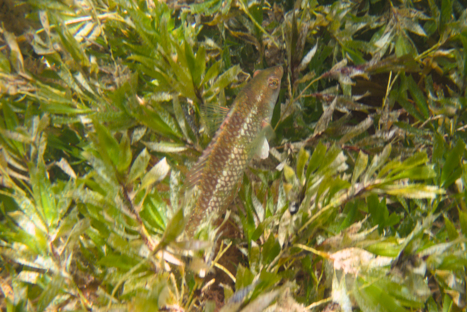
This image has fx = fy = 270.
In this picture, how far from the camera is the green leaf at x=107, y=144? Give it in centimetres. 15 centimetres
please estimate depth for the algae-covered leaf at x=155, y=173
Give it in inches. 6 inches
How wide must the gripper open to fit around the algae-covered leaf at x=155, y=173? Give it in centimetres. 1 centimetre
